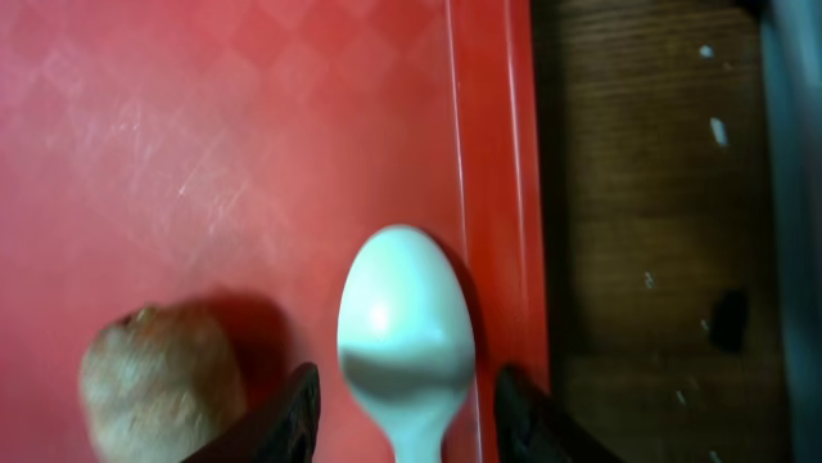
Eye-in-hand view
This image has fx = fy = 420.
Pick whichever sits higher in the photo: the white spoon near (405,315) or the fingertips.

the white spoon near (405,315)

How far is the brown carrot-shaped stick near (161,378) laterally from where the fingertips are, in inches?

2.0 inches left

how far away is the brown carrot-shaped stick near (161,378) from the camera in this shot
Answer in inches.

3.4 inches

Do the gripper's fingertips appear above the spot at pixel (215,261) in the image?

no

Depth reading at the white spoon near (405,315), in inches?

3.8 inches

